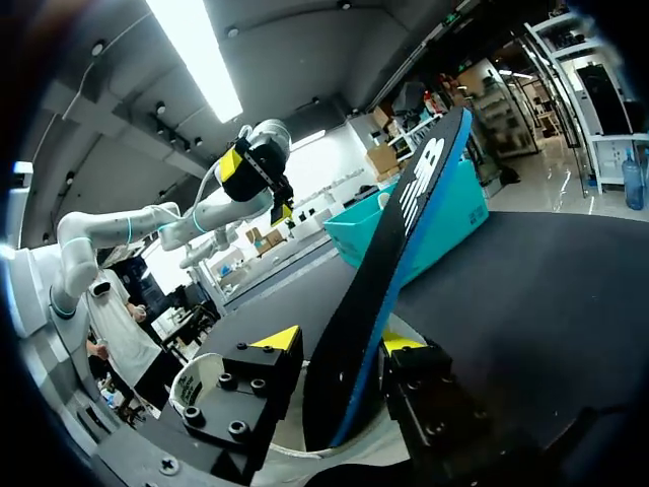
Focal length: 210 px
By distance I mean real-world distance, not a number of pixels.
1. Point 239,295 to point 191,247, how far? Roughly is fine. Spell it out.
ninety-three centimetres
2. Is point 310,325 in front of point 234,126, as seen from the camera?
yes
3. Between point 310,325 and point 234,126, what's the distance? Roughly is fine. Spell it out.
four hundred fifty-two centimetres
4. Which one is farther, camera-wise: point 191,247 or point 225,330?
point 191,247
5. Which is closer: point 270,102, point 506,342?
point 506,342
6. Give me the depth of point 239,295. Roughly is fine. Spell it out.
one hundred nineteen centimetres
